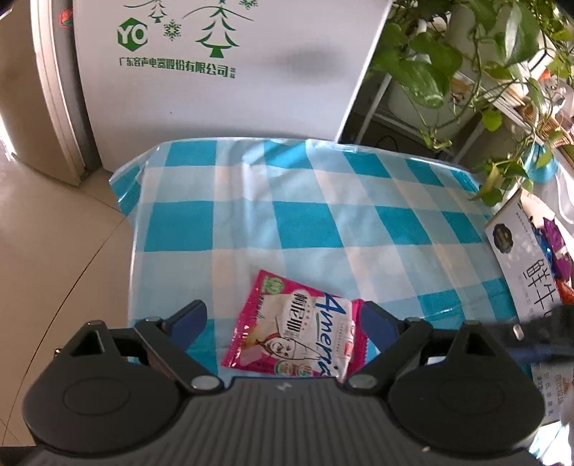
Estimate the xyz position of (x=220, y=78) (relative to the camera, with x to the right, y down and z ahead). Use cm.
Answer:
(-8.5, -21.9, 30.3)

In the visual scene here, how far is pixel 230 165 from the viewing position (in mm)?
270

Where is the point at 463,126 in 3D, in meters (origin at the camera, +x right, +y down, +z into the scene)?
(0.424, -0.273, 0.483)

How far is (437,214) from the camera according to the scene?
299 millimetres

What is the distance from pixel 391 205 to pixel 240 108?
23.8cm

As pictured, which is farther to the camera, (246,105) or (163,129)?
(163,129)

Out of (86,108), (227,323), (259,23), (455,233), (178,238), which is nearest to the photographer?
(227,323)

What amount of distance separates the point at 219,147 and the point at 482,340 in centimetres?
29.9

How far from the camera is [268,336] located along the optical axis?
15.8 centimetres

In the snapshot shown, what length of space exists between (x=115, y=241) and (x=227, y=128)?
34.4 centimetres

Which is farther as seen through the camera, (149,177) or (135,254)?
(149,177)

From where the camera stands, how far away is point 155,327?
0.290 feet

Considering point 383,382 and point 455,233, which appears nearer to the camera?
point 383,382

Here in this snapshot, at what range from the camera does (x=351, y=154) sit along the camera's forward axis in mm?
336

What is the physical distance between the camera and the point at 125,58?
0.970ft

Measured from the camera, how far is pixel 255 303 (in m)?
0.174

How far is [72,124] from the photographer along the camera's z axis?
0.421 m

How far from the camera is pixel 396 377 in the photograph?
0.204ft

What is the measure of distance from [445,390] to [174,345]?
0.080 metres

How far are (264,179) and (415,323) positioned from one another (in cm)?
21.0

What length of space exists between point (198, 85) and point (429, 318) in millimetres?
397

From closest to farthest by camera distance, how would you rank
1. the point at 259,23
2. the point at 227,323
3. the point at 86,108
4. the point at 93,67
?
the point at 227,323
the point at 259,23
the point at 93,67
the point at 86,108

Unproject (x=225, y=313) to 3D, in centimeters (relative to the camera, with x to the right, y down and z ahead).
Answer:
(-3.9, 4.8, 17.2)
